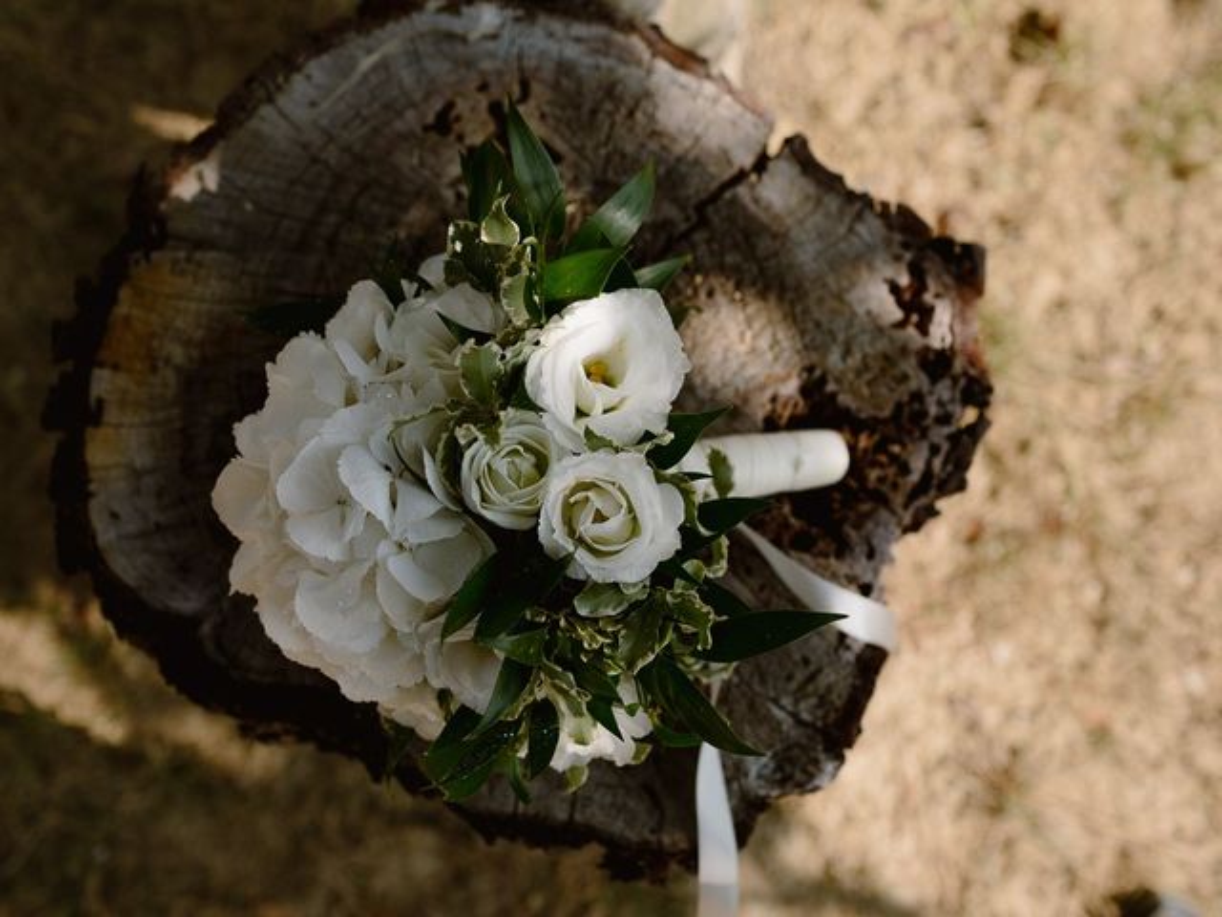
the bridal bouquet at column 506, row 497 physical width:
252 millimetres
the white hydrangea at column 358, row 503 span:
164 millimetres
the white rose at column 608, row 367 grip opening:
62 millimetres
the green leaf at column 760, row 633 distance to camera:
687 millimetres
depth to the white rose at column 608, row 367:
653 millimetres
